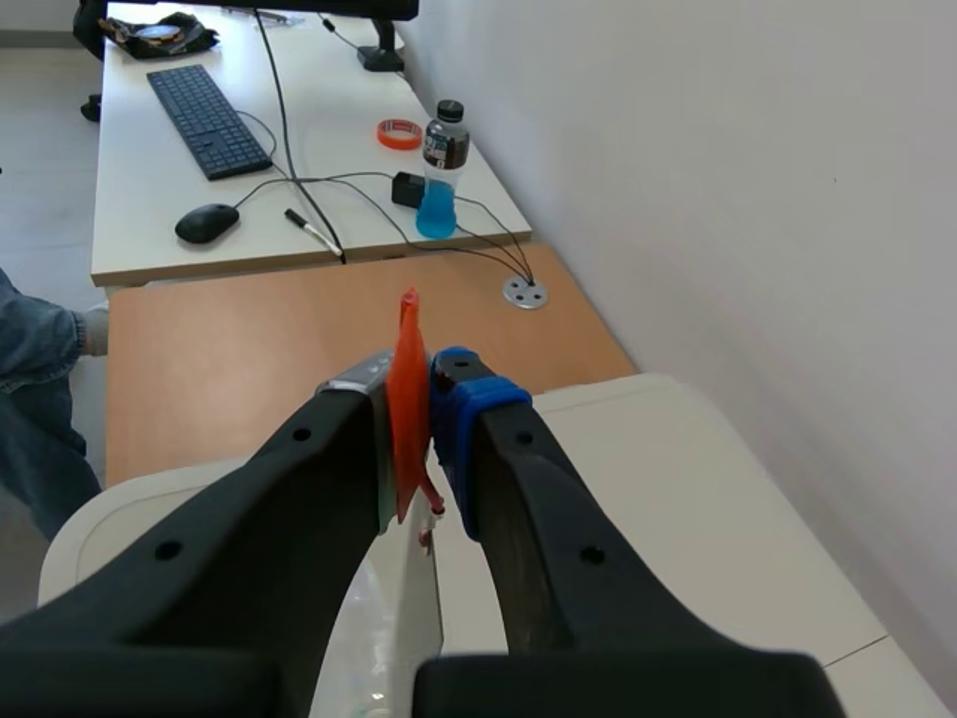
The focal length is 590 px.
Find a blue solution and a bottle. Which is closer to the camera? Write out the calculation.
Blue solution: at (437, 210), depth ≈ 96.7 cm
Bottle: at (446, 135), depth ≈ 84.8 cm
Depths: 84.8 < 96.7
Answer: bottle
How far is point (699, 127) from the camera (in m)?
0.69
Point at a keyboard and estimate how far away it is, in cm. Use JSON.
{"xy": [225, 148], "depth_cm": 102.9}
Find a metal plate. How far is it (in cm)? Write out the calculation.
Pixel: (527, 295)
Opposite edges: (505, 288), (548, 299)
Size in the image = sqrt((548 - 505)^2 + (299 - 288)^2) = 44 px
Physical size ≈ 7.2 cm
Depth = focal length * physical size / size in the image = 590 * 7.2 / 44 = 96.5 cm
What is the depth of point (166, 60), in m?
1.23
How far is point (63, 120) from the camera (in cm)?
215.2
